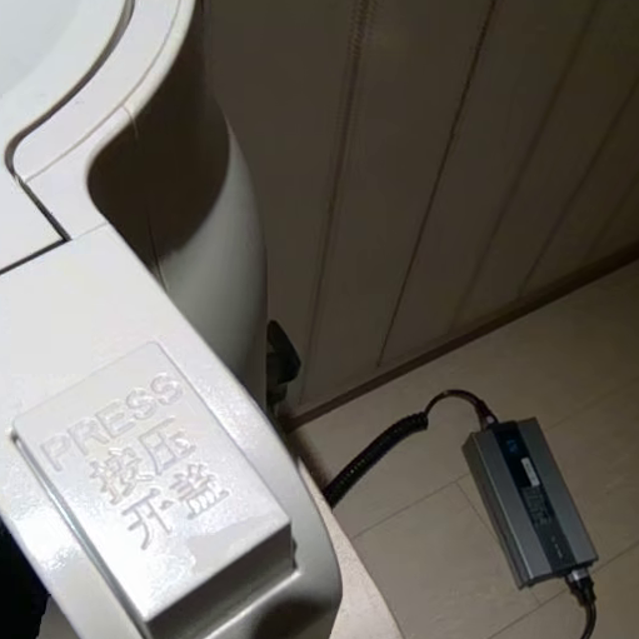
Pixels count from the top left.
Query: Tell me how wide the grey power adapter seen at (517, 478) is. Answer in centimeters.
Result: I'd estimate 11.0 cm.
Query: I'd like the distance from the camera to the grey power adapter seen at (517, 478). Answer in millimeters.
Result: I'd estimate 1101 mm.
